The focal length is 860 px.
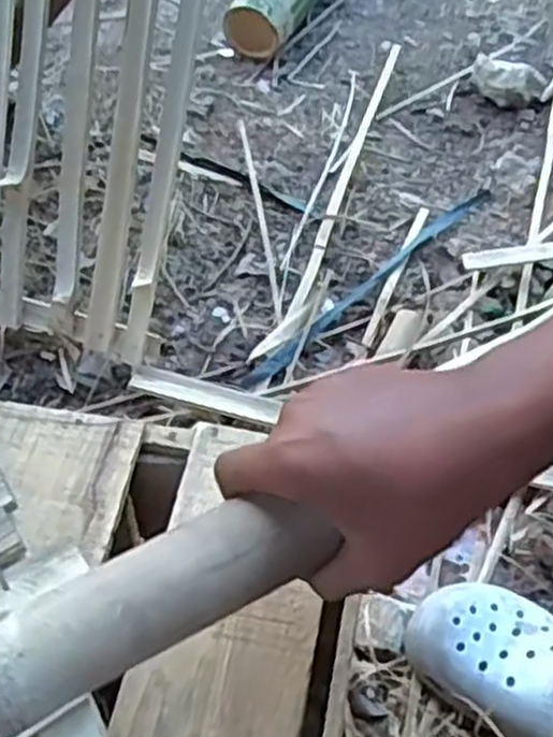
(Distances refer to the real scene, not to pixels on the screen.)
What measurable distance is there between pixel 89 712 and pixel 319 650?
0.383 ft

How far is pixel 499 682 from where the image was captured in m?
0.692

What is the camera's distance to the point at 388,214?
105.7 cm

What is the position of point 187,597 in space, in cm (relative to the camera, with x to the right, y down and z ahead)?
(-3.8, 9.6, 35.8)

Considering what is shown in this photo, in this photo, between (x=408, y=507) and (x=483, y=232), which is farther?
(x=483, y=232)

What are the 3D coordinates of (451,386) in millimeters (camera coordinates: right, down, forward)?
(73, 7, 364)

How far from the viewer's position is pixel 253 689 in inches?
16.58

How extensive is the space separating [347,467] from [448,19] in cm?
108.1

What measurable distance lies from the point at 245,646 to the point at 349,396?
0.149 m

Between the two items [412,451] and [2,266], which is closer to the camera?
[412,451]

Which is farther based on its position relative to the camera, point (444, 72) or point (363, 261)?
point (444, 72)

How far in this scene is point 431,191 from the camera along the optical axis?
1079 mm

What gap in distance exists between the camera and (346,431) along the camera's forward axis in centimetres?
36.0

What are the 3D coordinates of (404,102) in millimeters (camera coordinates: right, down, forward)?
(170, -357, 1170)

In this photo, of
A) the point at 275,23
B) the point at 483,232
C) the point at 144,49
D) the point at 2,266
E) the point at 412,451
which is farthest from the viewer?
the point at 275,23

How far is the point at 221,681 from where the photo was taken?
16.68 inches

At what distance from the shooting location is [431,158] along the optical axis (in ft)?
3.653

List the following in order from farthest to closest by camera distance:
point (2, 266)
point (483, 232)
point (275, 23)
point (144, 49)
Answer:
point (275, 23), point (483, 232), point (2, 266), point (144, 49)

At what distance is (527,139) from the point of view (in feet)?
3.649

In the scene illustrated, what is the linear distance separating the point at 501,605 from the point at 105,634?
1.591 ft

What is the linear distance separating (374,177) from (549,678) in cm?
63.7

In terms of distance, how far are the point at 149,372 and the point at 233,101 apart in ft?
1.516

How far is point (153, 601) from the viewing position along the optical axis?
355 mm
